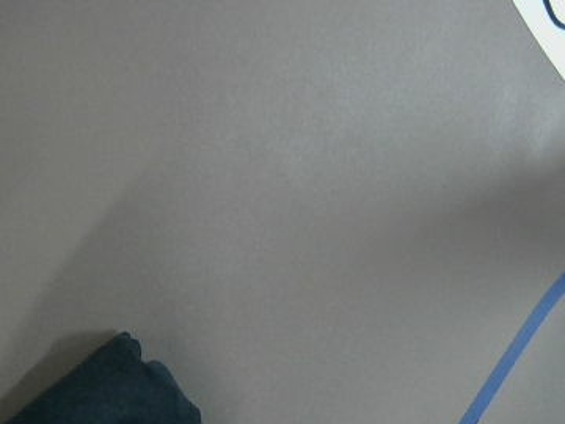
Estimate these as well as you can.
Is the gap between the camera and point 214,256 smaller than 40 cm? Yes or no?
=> Yes
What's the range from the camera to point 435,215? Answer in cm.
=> 34.1 cm
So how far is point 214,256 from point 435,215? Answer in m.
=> 0.117 m
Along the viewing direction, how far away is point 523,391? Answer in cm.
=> 37.8 cm
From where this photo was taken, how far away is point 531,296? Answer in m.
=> 0.380 m
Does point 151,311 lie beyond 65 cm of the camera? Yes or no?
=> No
